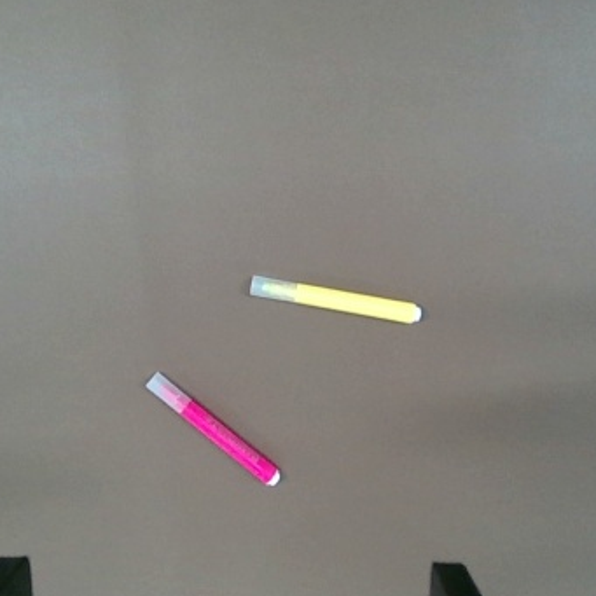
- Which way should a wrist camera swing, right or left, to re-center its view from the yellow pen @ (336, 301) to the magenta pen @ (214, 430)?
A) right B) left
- B) left
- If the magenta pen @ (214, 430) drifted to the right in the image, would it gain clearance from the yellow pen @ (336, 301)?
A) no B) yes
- A) no
